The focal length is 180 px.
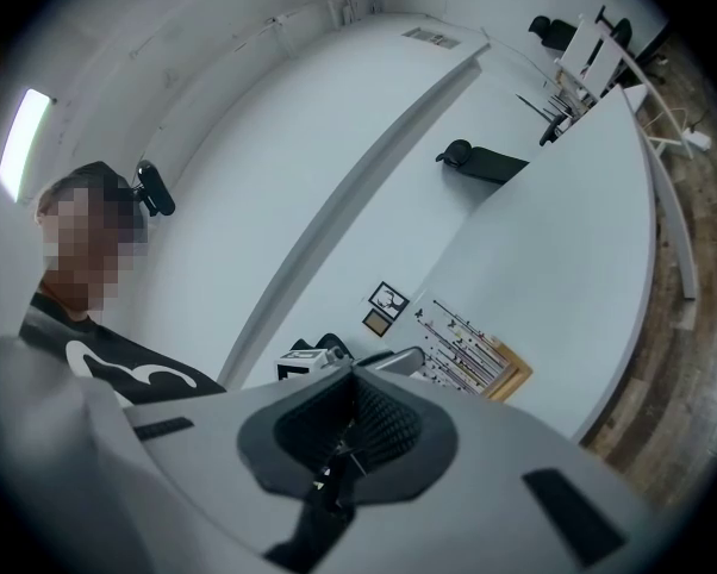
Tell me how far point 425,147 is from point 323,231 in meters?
0.894

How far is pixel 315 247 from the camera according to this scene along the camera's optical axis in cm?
109.1

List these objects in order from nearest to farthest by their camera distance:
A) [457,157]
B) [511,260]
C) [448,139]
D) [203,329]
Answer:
[511,260] → [457,157] → [448,139] → [203,329]

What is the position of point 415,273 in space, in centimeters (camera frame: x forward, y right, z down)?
(101.7, 32.9, -7.9)

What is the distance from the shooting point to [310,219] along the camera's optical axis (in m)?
0.957

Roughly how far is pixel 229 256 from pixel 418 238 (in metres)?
1.216

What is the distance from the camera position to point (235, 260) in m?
1.035

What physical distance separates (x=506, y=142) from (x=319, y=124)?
4.445 ft

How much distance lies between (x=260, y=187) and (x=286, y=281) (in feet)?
2.117

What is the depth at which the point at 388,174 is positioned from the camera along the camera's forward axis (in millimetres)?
1014

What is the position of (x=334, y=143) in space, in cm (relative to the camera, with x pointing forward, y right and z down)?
(91.8, -15.3, -87.6)

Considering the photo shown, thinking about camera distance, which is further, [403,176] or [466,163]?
[403,176]

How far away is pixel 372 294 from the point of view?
3.437 ft

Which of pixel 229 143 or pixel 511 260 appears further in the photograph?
pixel 229 143

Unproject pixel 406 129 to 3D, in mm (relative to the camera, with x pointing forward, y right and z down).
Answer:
(965, 327, -1079)

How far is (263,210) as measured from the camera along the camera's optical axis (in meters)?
0.996

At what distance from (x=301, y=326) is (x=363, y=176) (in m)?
1.035

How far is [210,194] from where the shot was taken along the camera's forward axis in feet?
3.466

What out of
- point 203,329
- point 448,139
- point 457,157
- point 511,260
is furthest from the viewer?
point 203,329

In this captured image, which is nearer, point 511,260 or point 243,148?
point 511,260

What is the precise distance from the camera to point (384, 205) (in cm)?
102.8

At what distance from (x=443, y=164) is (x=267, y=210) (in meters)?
1.161

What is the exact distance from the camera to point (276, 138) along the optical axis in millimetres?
968
